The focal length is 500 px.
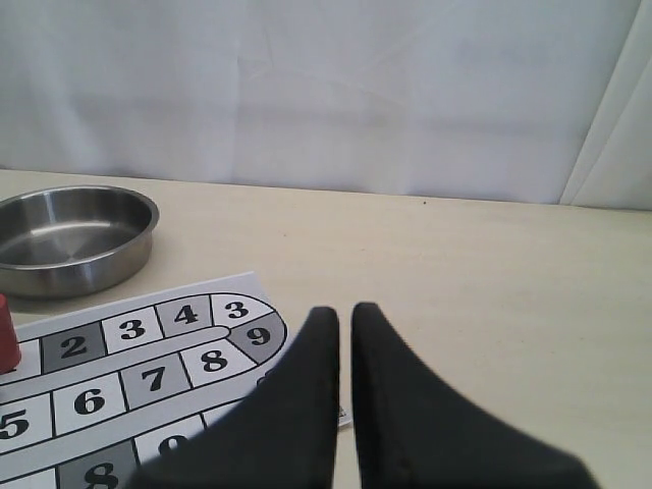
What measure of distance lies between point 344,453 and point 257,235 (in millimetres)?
306

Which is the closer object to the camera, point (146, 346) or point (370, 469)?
point (370, 469)

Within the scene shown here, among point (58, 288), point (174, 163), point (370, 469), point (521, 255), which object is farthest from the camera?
point (174, 163)

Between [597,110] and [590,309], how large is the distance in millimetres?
302

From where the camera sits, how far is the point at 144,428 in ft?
1.142

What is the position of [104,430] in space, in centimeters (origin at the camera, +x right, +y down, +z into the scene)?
(-15.0, 14.0, 34.5)

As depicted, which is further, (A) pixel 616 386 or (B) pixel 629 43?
(B) pixel 629 43

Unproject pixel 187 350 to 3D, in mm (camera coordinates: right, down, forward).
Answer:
(-113, 104, 417)

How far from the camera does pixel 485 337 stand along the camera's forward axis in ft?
1.490

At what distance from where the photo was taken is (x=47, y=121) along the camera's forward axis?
2.290ft

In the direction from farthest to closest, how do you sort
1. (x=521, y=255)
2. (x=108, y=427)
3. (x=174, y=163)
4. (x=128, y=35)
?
(x=174, y=163), (x=128, y=35), (x=521, y=255), (x=108, y=427)

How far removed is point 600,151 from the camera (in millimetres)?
695

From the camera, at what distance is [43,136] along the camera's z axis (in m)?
0.708

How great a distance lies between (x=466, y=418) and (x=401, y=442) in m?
0.012

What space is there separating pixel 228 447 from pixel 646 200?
81.5 cm

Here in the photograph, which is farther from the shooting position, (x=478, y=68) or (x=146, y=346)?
(x=478, y=68)

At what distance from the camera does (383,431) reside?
6.6cm

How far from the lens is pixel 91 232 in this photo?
0.573 metres

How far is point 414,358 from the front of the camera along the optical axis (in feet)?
0.293

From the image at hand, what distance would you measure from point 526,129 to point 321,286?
1.244 feet

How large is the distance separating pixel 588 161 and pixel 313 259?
42.4 centimetres

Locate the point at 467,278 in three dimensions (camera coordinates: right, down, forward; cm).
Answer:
(15.2, 5.8, 54.0)

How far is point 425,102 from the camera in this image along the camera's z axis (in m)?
0.672
